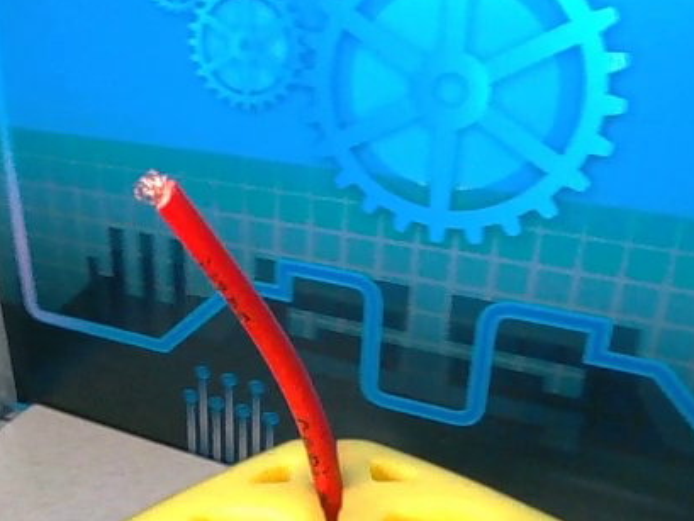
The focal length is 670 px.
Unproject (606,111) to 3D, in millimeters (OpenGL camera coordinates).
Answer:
(216, 125, -554)

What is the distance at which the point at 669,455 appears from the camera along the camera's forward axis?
646mm

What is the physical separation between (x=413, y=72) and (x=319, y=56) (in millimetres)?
91

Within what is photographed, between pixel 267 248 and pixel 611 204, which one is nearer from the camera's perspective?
pixel 611 204

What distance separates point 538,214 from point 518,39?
15.6 centimetres

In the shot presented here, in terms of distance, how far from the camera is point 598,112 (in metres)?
0.556

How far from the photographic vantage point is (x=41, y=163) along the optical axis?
77.9 centimetres

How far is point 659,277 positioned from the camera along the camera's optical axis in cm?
59.0

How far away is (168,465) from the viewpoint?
2.745 ft

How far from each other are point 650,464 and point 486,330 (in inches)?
7.93

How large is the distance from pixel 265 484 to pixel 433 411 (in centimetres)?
66.1

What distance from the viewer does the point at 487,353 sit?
673 mm

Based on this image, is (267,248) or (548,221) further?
(267,248)

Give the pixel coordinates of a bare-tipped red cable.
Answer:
(257, 318)

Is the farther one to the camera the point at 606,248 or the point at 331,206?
the point at 331,206

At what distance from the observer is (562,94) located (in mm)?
560

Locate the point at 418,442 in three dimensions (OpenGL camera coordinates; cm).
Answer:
(7.7, -19.7, -73.5)

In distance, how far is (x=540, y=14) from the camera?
0.542 meters
